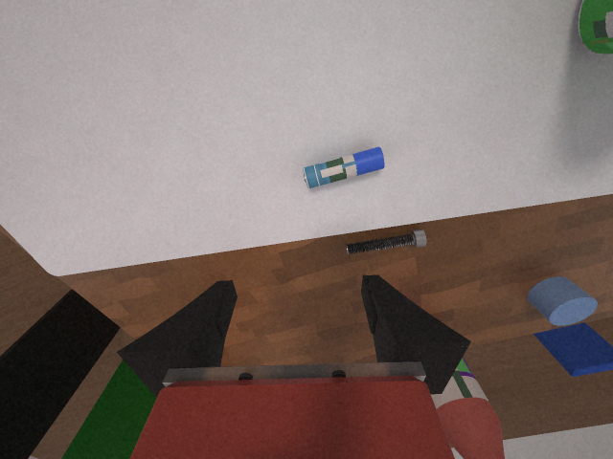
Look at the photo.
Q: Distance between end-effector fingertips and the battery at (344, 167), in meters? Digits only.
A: 0.106
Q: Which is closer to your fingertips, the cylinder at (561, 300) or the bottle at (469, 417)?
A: bottle
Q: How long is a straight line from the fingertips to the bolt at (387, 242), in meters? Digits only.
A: 0.140
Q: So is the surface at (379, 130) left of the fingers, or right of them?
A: right
